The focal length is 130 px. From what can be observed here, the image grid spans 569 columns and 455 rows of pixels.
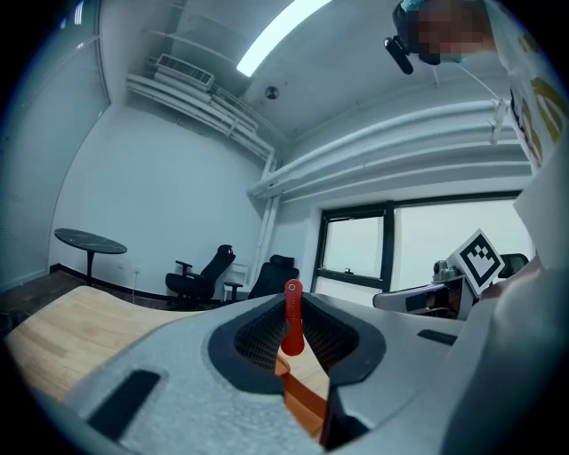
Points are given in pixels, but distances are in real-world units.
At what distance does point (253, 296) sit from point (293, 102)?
281.8 cm

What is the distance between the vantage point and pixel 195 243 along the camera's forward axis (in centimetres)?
168.4

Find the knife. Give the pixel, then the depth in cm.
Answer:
[292,321], 8.3 cm

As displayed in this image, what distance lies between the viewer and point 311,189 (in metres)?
1.899

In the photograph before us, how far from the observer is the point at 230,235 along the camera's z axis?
2053mm

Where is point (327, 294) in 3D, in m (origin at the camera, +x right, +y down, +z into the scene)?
(0.502, 0.861, 1.583)

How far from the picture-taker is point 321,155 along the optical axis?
117.7 cm

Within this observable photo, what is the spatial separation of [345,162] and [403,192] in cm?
65.5

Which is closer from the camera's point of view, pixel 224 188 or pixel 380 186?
pixel 380 186

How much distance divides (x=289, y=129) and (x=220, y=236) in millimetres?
2262

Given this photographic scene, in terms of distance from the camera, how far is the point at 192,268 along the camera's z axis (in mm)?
1630

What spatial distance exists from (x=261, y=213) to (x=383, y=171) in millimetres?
2009

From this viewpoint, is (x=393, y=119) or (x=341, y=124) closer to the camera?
(x=393, y=119)

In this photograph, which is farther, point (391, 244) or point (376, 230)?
point (376, 230)

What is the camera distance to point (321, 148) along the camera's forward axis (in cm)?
115.0

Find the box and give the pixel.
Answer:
(303, 405)

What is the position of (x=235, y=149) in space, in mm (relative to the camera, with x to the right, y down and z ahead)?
(-960, -1409, 2144)

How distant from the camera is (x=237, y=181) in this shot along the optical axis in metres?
2.176

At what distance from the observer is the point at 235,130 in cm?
179.5
